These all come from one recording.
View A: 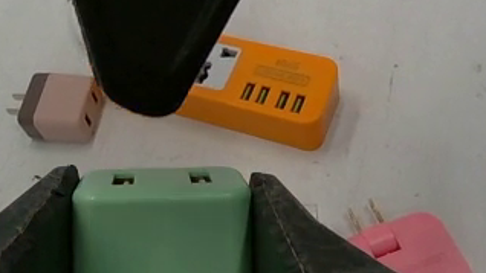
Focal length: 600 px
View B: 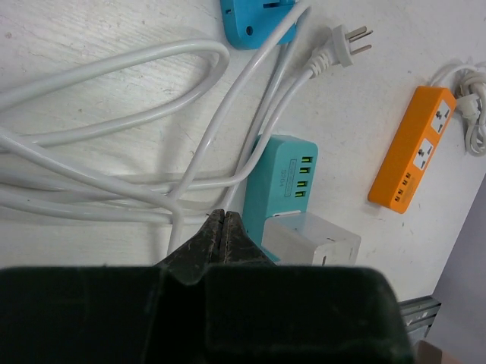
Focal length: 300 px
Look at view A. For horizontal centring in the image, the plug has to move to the right.
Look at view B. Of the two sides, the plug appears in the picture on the right.
